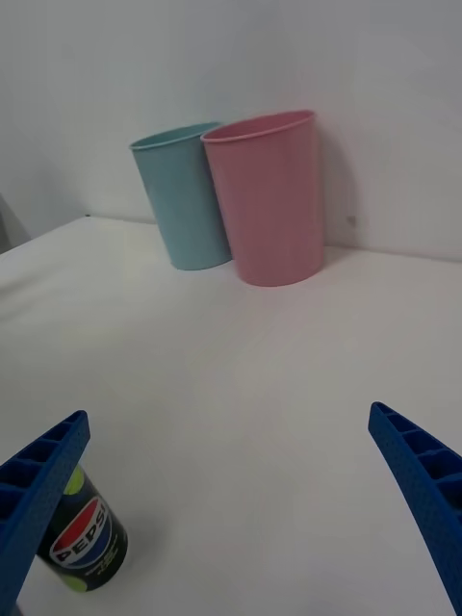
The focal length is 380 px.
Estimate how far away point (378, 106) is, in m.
0.499
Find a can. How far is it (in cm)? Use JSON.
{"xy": [82, 540], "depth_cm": 24.7}
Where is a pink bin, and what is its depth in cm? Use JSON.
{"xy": [267, 185], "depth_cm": 49.9}
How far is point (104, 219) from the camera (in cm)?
109.9
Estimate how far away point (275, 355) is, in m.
0.449
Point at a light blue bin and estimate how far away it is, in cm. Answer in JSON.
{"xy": [175, 174], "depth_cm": 59.0}
